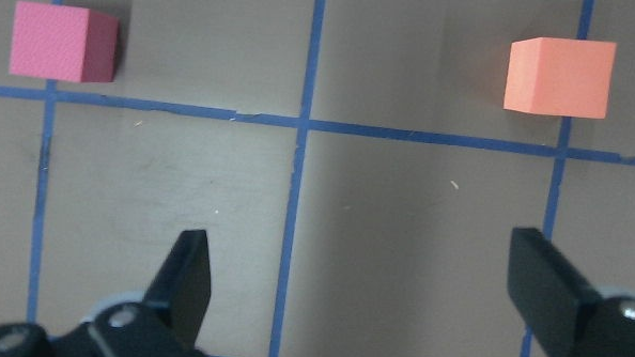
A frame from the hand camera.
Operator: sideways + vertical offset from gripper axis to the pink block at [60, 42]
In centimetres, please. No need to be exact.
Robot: left: 23 centimetres; up: 5 centimetres
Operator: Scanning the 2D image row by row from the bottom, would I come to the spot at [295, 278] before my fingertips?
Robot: yes
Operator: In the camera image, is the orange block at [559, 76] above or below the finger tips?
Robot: above
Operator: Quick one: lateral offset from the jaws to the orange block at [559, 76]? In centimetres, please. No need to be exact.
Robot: right: 17 centimetres
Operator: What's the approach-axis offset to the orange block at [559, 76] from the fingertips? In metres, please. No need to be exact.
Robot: 0.25 metres
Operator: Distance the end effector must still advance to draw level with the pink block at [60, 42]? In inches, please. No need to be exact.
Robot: 10 inches
